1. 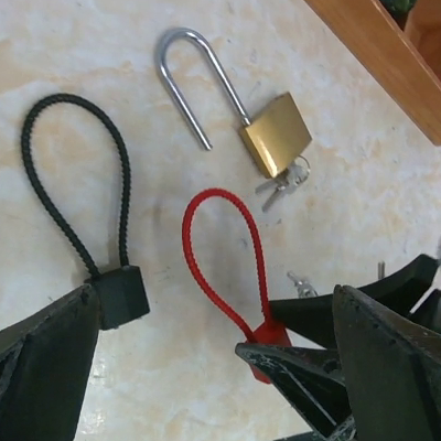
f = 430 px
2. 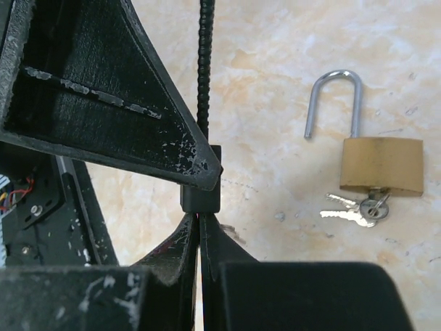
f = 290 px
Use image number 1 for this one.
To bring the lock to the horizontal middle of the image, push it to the right.
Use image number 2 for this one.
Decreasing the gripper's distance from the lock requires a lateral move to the right.
